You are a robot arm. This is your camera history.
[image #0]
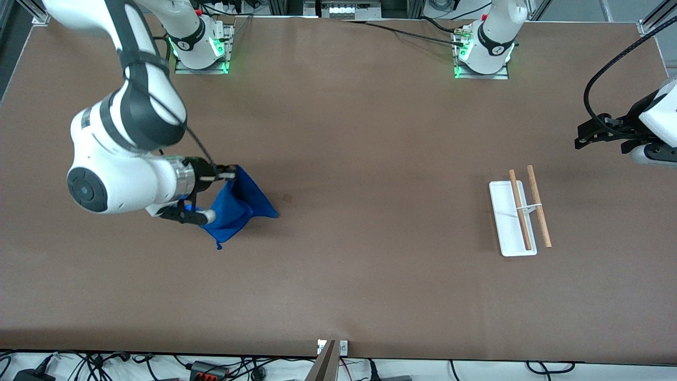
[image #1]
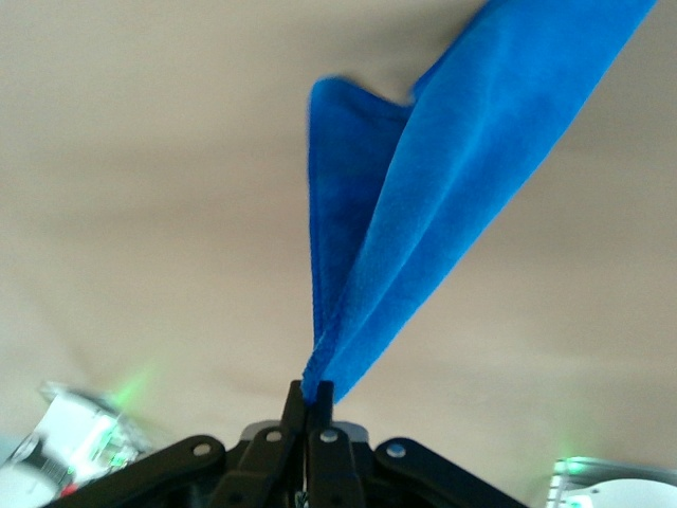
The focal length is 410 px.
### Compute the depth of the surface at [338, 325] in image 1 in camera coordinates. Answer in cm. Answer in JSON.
{"value_cm": 17.4}

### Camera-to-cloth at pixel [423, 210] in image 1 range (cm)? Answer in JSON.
{"value_cm": 21.8}

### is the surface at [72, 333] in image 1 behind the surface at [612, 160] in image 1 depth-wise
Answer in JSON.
{"value": true}

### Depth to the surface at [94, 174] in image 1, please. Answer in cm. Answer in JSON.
{"value_cm": 49.7}

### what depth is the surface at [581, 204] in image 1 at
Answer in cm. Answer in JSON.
{"value_cm": 37.0}

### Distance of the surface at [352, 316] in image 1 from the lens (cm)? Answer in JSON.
{"value_cm": 17.7}

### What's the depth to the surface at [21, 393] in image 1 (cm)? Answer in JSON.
{"value_cm": 95.0}

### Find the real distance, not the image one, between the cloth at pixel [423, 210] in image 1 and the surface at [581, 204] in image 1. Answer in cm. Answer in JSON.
{"value_cm": 23.3}

